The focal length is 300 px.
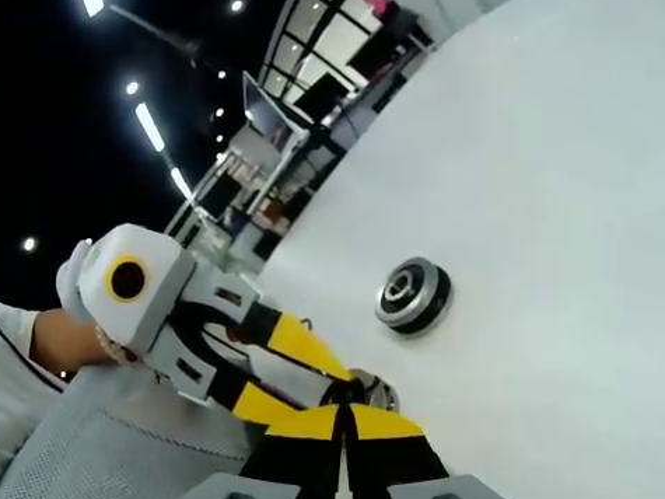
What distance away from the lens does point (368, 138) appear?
0.635 metres

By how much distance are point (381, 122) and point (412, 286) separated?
597 millimetres

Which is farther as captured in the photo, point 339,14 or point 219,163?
point 219,163

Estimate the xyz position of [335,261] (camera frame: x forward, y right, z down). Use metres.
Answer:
(0.316, 0.003, 0.013)

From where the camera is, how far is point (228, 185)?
367.4 centimetres

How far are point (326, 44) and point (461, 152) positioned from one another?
409.8 centimetres

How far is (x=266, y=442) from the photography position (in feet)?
0.225

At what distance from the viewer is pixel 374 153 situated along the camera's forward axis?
49.7cm

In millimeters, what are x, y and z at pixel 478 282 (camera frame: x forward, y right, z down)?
(137, 74, 16)

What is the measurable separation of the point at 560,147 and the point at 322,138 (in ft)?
2.539

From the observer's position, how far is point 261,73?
13.928ft

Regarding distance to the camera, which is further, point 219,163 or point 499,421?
point 219,163

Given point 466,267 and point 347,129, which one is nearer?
point 466,267

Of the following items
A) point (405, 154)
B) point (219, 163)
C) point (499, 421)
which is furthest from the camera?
point (219, 163)

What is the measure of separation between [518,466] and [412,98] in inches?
25.75

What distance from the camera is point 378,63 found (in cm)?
295.9

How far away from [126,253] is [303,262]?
0.284m

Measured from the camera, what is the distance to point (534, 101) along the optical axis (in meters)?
0.183

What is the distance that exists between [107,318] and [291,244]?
42.1 centimetres

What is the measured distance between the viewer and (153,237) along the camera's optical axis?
159 millimetres

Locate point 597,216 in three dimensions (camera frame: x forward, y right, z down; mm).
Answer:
(92, 117, -16)

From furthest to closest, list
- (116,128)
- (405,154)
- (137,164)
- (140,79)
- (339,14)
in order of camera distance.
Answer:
(137,164)
(339,14)
(116,128)
(140,79)
(405,154)

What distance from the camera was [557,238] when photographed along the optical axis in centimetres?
10.7
